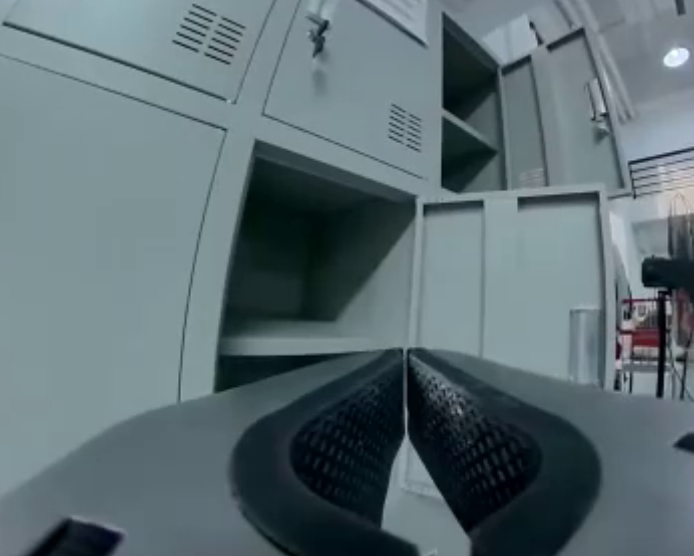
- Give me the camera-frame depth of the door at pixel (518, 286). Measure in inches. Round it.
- approx. 14 inches
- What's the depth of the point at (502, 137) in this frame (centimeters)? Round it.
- approx. 61 centimeters
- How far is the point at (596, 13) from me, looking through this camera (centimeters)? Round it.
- approx. 230 centimeters
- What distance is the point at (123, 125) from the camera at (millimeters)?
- approx. 226 millimeters
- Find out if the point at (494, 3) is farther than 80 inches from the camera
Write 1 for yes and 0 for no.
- 0
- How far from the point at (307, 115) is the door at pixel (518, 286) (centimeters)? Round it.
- approx. 33 centimeters
